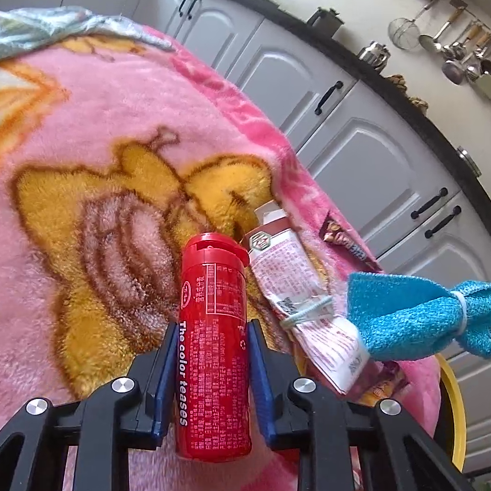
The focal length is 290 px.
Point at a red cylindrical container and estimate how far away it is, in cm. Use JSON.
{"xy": [214, 360], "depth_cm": 9.4}
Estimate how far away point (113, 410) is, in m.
0.066
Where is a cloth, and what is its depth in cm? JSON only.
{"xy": [405, 318], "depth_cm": 15.1}
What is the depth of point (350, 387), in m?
0.130
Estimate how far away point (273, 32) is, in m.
0.675
